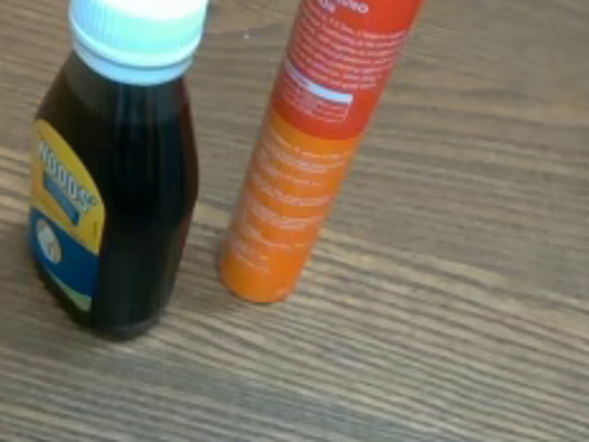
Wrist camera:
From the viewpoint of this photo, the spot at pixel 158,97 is 0.192 m away.
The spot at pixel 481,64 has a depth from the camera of 0.402 m.
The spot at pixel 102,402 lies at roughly 0.231 m from the camera.
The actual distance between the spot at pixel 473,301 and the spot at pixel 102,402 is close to 0.137 m.
